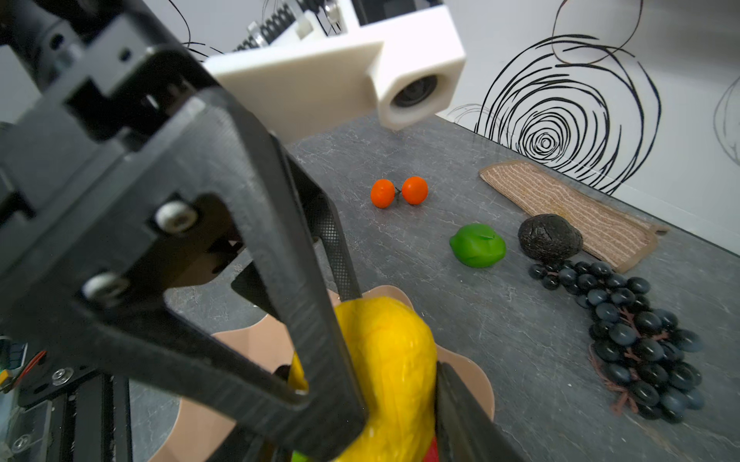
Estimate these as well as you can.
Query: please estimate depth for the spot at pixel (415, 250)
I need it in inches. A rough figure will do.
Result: 15 in.
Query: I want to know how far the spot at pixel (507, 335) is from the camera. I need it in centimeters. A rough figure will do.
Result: 29 cm.
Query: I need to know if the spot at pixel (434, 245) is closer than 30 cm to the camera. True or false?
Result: False.
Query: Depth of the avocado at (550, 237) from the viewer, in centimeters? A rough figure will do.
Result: 32 cm.
